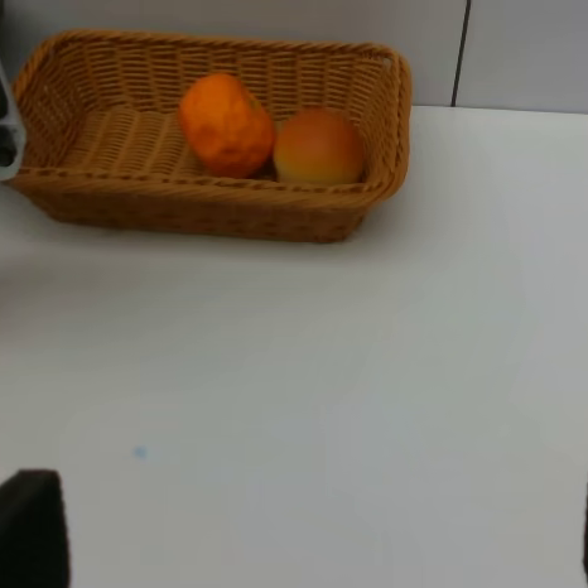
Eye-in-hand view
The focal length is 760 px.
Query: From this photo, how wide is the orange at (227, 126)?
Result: 7.3cm
